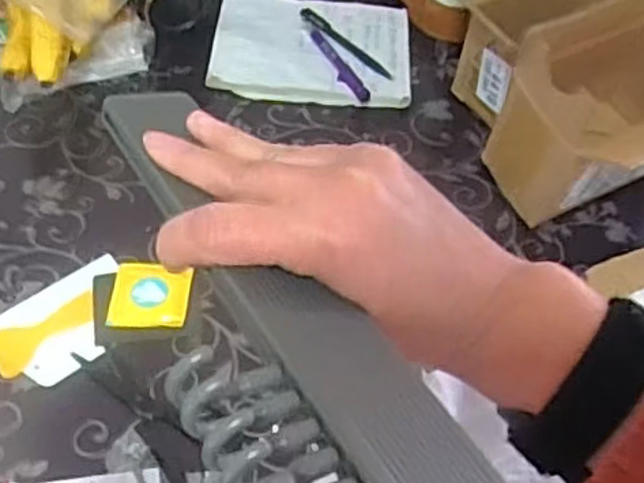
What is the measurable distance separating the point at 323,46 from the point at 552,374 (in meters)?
0.628

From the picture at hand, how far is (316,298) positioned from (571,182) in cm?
48.6

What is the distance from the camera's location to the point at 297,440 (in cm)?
22.3

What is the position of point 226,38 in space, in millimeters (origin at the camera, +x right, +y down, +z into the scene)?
(-102, -218, 846)

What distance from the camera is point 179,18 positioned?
84.1cm

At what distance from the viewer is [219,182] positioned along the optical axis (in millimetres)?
284

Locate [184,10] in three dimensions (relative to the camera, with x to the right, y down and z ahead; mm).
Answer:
(-147, -248, 842)

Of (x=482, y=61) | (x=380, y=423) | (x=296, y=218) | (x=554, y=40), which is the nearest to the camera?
(x=380, y=423)

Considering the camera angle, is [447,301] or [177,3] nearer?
[447,301]

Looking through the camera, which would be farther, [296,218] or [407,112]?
[407,112]

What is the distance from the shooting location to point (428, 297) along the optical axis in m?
0.272

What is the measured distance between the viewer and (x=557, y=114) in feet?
2.141

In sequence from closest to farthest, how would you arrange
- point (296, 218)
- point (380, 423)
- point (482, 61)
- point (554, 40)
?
1. point (380, 423)
2. point (296, 218)
3. point (554, 40)
4. point (482, 61)

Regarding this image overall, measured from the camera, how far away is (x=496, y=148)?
0.740m

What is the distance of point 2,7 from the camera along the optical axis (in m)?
0.805

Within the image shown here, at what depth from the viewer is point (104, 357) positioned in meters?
0.635

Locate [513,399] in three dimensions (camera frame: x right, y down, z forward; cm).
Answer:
(6.5, 5.4, 27.4)

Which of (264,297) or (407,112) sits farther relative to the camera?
(407,112)

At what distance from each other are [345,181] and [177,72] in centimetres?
61.3

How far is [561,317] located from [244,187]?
11.7cm

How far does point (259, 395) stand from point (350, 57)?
0.645m

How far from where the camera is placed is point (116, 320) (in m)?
0.646

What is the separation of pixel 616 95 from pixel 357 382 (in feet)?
2.023
